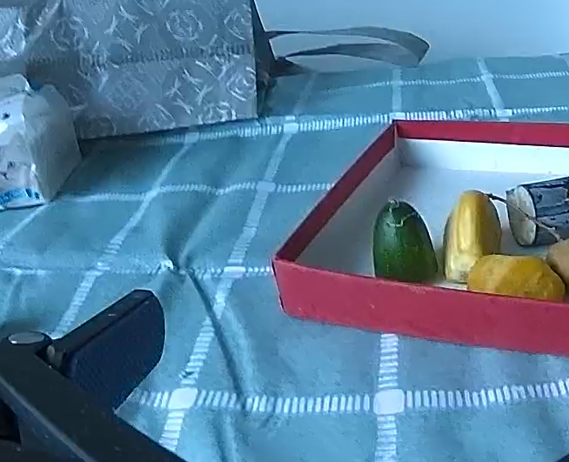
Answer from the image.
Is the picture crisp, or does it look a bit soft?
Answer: It looks a bit soft, with fine details slightly smeared.
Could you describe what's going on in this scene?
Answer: A shallow red box with a white interior sits on a blue-green cloth with white lines, holding a green item, some yellow ones and a dark cylinder with a pale cut end. Behind it are a grey patterned bag with a handle and a whitish plastic package. Part of a dark gripper shows at the lower left.
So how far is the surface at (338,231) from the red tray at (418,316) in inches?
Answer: 4 inches
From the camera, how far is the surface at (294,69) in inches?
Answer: 27 inches
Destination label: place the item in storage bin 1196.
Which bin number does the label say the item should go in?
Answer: Bin 1196.
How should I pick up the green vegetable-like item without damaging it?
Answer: Grip its sides gently and lift straight up.
